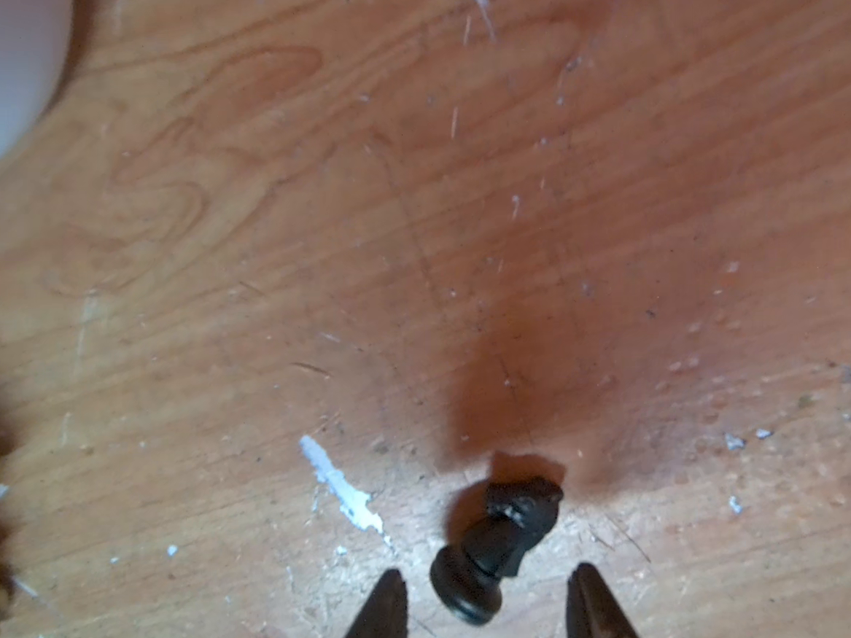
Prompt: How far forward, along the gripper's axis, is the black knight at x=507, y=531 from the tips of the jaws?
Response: 15 millimeters

